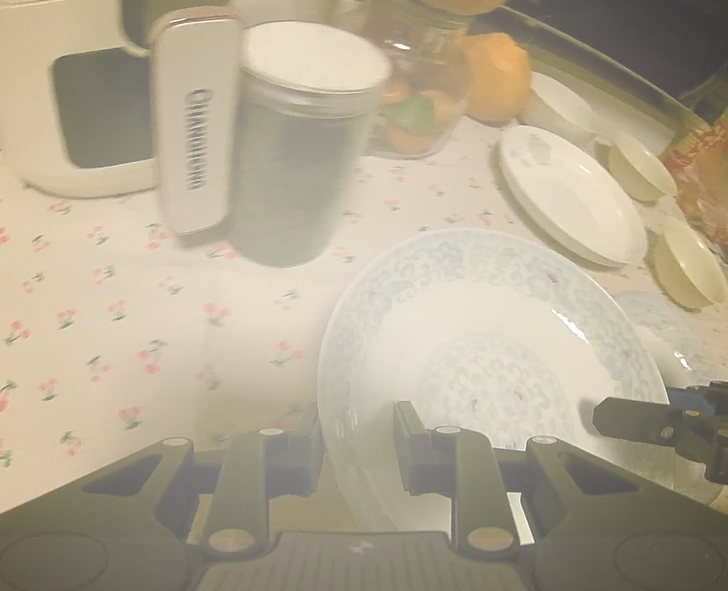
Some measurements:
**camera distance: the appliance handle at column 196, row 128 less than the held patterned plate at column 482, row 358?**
Yes.

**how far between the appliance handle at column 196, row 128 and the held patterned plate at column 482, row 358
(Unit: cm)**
15.9 cm.

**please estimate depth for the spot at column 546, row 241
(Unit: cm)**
34.3 cm.

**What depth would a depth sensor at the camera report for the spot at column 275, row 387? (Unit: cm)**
20.8 cm.

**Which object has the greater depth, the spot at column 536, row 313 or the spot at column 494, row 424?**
The spot at column 536, row 313.

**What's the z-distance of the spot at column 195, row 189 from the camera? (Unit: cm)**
19.1 cm.

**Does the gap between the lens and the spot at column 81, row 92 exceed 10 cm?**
Yes.

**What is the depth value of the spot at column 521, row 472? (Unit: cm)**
9.1 cm.

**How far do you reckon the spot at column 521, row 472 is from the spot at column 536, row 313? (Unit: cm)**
12.9 cm.

